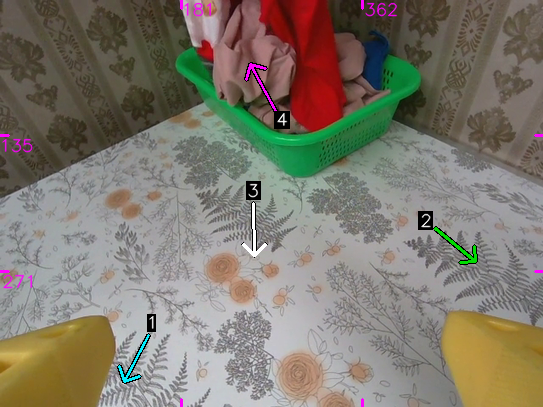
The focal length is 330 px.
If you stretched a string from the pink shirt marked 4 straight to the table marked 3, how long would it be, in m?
0.236 metres
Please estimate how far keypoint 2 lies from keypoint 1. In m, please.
0.383 metres
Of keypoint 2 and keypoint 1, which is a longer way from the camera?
keypoint 2
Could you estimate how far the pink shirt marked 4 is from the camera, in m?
0.413 metres
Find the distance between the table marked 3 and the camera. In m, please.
0.398 metres
